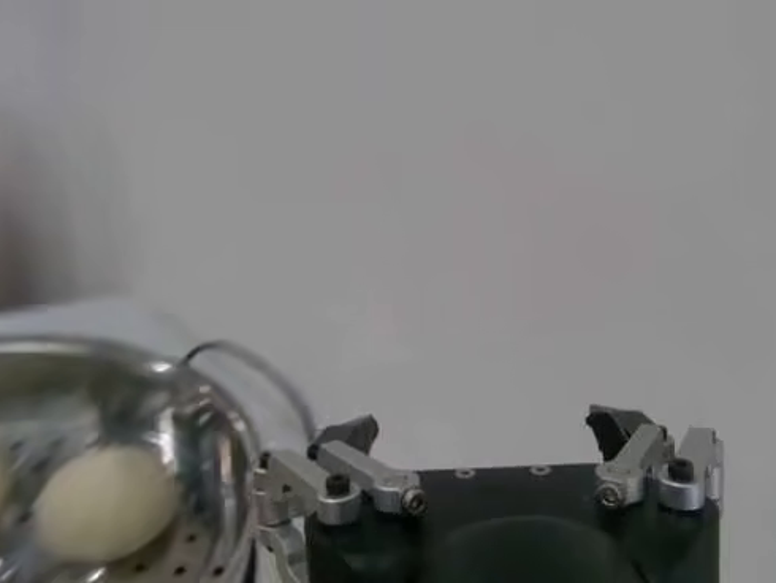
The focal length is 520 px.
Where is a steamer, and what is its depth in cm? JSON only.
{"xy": [208, 452], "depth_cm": 34.2}
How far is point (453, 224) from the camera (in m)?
0.469
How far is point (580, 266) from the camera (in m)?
0.408
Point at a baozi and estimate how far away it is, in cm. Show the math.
Position in the image: (106, 499)
Edges: (73, 458), (135, 552)
Apparent size = √((135 − 73)² + (552 − 458)²) = 113 px
Physical size ≈ 7.0 cm
Distance = focal length × physical size ÷ apparent size = 520 × 7.0 ÷ 113 = 32.2 cm
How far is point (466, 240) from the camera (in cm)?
46.4
